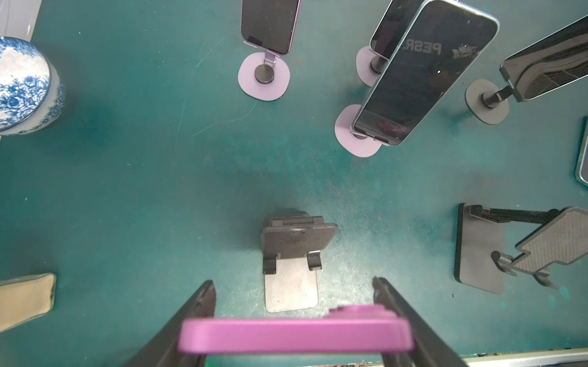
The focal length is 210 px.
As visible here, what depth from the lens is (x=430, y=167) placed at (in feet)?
1.104

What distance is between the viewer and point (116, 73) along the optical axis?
0.313m

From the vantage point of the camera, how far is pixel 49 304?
0.789 ft

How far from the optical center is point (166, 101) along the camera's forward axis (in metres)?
0.312

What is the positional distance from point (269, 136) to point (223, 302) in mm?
222

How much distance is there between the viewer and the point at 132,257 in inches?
10.37

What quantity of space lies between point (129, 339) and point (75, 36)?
1.372ft

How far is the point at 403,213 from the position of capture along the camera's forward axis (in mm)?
315

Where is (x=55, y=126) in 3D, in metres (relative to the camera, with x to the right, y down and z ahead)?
(-0.329, -0.065, 0.287)

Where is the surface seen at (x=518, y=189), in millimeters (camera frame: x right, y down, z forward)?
(382, 21, 345)

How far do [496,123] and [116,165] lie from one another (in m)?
0.620

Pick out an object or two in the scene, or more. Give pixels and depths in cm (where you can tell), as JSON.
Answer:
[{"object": "purple phone", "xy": [296, 335], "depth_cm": 5.7}, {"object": "empty black folding phone stand", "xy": [292, 257]}]

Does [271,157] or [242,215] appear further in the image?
[271,157]

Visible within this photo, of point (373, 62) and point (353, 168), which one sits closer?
point (353, 168)

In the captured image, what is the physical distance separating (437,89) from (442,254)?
0.227 meters

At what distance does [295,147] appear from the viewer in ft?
1.044

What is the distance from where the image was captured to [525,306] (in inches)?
11.96

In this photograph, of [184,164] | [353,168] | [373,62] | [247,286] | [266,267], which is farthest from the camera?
[373,62]
